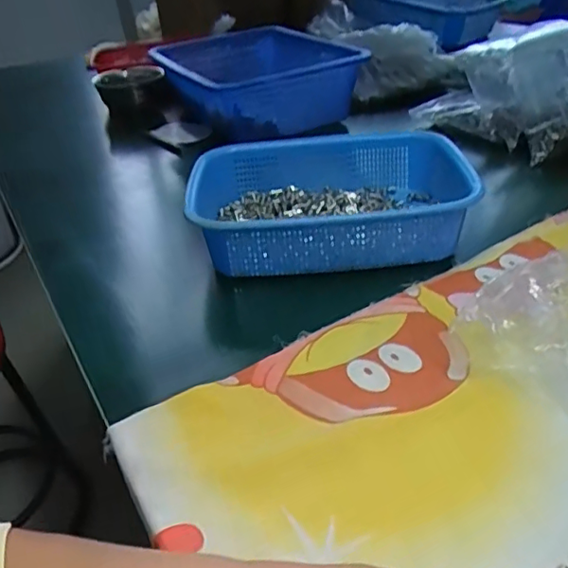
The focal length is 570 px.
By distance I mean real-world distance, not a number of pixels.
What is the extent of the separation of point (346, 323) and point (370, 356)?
0.168 feet

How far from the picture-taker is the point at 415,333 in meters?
0.471

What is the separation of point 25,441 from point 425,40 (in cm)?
125.1

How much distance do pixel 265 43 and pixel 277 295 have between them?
1.905 feet

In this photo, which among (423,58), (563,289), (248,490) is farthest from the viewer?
(423,58)

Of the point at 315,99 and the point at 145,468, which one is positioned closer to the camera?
the point at 145,468

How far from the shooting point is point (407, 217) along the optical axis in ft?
1.685

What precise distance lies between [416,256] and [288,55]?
507 millimetres

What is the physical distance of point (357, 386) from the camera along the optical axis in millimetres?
430

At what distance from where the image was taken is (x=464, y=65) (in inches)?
30.58

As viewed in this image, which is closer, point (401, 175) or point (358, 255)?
point (358, 255)

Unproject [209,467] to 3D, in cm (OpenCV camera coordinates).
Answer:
(-4.8, 11.9, 37.0)

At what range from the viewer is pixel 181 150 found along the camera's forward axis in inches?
39.58

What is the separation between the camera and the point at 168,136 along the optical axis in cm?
98.4

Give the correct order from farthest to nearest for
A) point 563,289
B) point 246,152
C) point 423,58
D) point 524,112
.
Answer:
point 423,58
point 524,112
point 246,152
point 563,289

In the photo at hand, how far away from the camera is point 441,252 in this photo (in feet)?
1.801

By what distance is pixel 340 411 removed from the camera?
0.409 m

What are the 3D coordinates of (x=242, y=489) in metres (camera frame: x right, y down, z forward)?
(-0.026, 0.129, 0.357)

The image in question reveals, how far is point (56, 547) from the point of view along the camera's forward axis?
29.7cm

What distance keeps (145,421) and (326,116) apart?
1.970 feet

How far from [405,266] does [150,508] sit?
31.9cm

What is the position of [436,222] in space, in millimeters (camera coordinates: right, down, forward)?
(140, -56, 523)

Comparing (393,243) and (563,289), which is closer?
(563,289)
